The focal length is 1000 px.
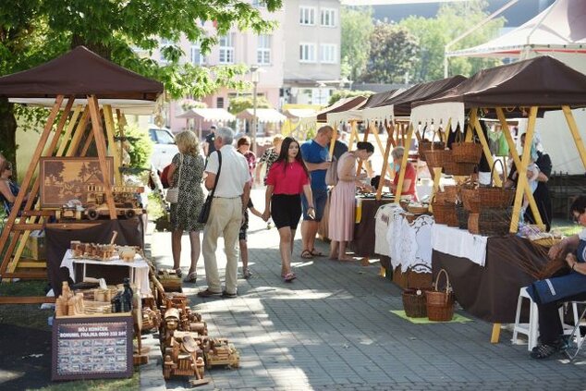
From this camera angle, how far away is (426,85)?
522 inches

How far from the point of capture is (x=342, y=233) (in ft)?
49.4

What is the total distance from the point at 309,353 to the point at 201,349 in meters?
1.10

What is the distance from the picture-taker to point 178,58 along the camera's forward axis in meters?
16.3

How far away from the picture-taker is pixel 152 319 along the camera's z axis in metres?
9.10

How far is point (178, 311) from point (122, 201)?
191 cm

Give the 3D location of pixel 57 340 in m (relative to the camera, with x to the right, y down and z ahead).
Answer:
(-1.79, 1.10, 7.57)

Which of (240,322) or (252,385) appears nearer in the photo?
(252,385)

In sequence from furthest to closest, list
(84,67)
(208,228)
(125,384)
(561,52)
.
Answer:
(561,52) → (208,228) → (84,67) → (125,384)

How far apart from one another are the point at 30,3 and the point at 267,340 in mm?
6926

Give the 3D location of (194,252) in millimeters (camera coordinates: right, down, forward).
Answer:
(-1270, 739, 12844)

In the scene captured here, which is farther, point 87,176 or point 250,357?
point 87,176

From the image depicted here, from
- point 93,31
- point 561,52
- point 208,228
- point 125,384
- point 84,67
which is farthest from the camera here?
point 561,52

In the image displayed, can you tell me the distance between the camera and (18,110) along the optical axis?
2028cm

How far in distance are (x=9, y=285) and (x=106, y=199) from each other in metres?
2.85

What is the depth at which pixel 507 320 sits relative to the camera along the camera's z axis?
9.34 metres

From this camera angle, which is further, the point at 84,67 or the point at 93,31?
the point at 93,31

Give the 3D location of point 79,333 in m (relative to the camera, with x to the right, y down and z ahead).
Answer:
(-1.62, 1.05, 7.59)

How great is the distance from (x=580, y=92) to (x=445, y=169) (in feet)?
7.26

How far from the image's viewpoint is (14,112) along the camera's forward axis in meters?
20.0

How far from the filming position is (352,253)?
53.0ft

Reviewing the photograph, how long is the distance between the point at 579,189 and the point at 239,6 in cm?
950

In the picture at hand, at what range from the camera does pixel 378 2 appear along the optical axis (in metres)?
30.6
